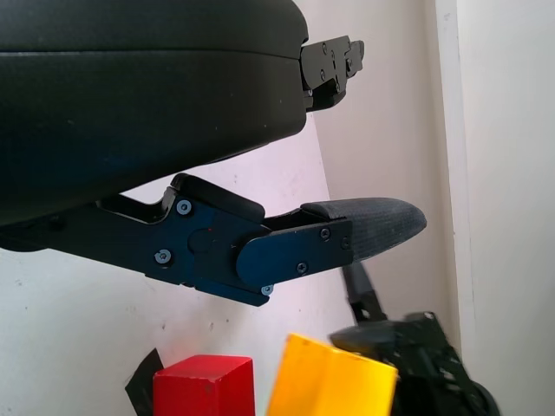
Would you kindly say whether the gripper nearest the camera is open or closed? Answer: It looks open.
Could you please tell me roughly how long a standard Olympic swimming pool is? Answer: A standard Olympic swimming pool is 50 metres long.
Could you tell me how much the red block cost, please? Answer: Sorry, I can't tell from a photo.
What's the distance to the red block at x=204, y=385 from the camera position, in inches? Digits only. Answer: 4.8
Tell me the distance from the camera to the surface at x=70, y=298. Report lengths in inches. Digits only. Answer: 4.2
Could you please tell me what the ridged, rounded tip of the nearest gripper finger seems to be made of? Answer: It seems to be made of black rubber or a similar soft plastic.
